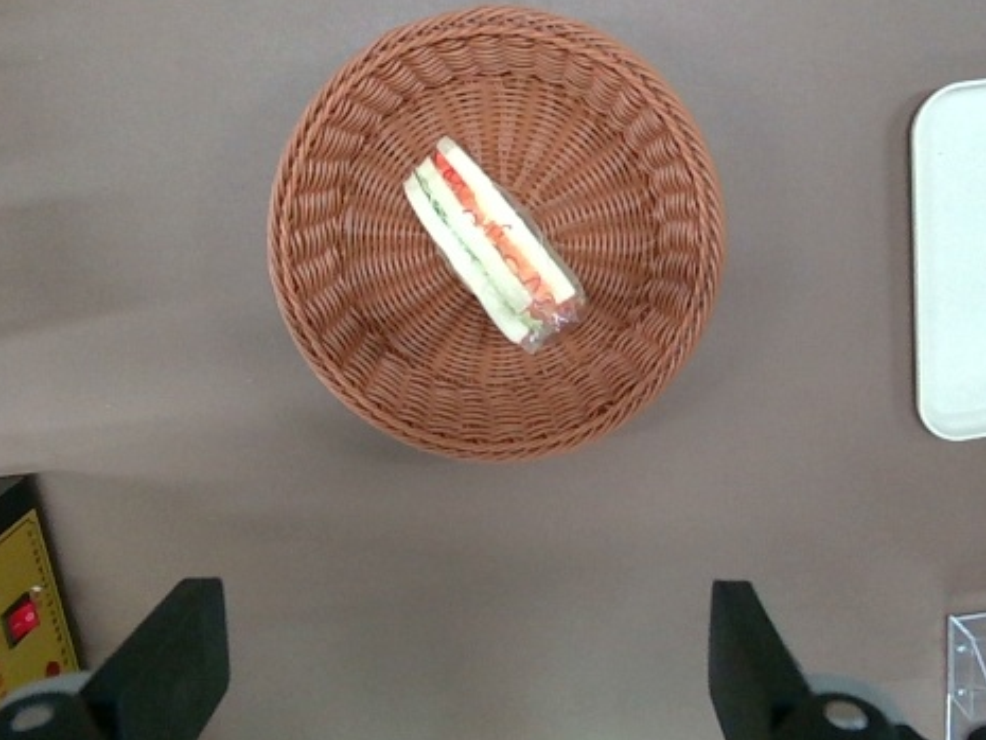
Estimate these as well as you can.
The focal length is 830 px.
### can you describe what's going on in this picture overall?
a round woven basket sits on a plain grayish-brown surface with a plastic-wrapped sandwich inside it. part of a white tray and a clear plastic container show on the right, and a yellow and black device with a red switch is at the lower left. two dark gripper fingers reach in from the bottom.

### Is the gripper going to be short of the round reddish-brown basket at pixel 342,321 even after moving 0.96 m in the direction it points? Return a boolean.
false

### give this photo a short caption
wrapped sandwich in a wicker basket

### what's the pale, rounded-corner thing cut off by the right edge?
a white tray

